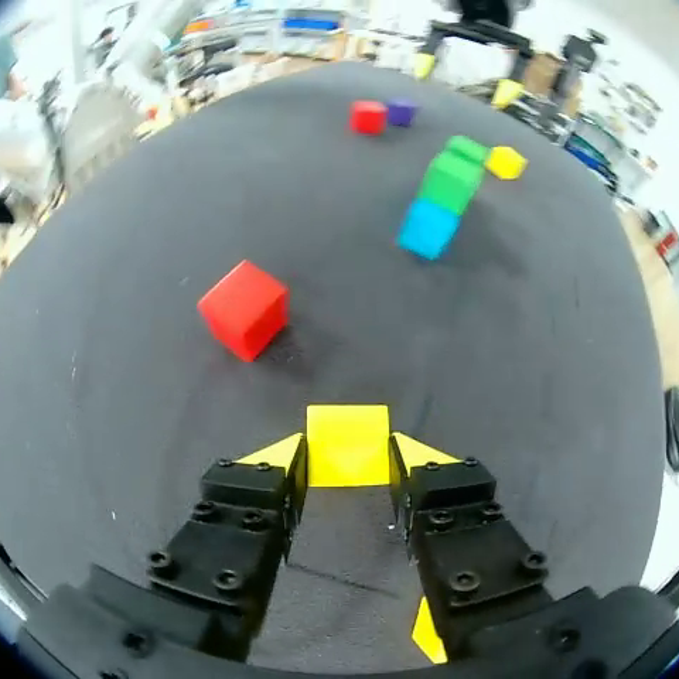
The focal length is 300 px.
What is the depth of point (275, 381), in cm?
14.4
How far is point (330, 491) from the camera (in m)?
0.12
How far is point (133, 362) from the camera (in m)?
0.13
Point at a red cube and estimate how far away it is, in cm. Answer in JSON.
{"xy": [244, 310], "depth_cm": 12.5}
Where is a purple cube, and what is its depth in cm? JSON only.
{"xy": [401, 112], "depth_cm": 29.2}
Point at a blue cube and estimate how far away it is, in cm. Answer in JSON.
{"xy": [429, 225], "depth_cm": 18.1}
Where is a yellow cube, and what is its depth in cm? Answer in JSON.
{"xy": [505, 163], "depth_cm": 28.2}
